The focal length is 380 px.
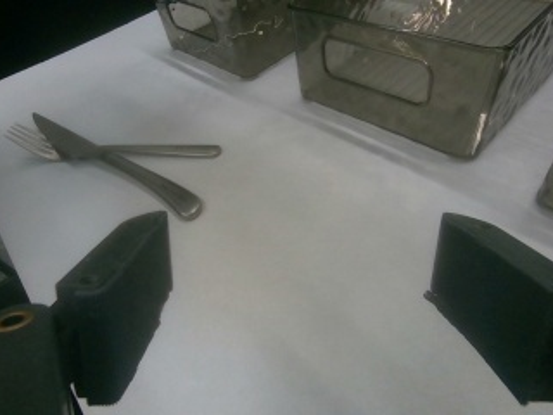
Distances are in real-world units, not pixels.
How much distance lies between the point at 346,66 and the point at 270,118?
0.247 feet

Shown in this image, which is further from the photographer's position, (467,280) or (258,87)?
(258,87)

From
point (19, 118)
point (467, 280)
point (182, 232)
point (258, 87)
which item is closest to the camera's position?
point (467, 280)

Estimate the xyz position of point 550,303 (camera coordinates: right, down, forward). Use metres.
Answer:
(0.047, 0.017, 0.066)

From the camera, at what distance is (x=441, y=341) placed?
0.174 m

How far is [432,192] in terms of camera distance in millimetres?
233

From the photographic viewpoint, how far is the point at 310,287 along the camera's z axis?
0.203 meters

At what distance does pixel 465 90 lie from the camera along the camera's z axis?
0.698 feet

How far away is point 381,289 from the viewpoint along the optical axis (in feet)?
0.642

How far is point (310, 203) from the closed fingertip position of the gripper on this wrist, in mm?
131

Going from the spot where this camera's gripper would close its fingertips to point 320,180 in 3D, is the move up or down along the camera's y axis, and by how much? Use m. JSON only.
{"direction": "up", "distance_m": 0.025}

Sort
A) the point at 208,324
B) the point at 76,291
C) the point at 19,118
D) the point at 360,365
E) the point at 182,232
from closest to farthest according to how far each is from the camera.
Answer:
the point at 76,291, the point at 360,365, the point at 208,324, the point at 182,232, the point at 19,118

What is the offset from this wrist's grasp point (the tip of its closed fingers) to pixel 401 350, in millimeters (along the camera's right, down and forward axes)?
(52, 59, 62)

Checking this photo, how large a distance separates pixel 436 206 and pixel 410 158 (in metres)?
0.045

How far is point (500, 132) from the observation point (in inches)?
10.18

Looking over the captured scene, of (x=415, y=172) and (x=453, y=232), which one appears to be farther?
(x=415, y=172)

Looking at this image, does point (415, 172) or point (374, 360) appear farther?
point (415, 172)

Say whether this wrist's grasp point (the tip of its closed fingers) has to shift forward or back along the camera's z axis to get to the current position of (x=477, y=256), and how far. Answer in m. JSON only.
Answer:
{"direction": "back", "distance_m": 0.029}

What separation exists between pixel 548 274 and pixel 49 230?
0.938 ft

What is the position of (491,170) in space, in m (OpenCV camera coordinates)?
(0.135, -0.023, 0.238)

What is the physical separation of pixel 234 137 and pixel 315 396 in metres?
0.202

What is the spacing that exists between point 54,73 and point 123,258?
45.9 centimetres

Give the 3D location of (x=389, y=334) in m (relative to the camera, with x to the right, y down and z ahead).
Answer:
(0.054, 0.061, 0.180)

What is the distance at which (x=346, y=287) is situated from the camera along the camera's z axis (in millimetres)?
199

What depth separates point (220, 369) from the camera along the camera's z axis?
180mm

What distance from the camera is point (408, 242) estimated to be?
212 millimetres

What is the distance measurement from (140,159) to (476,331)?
0.274m
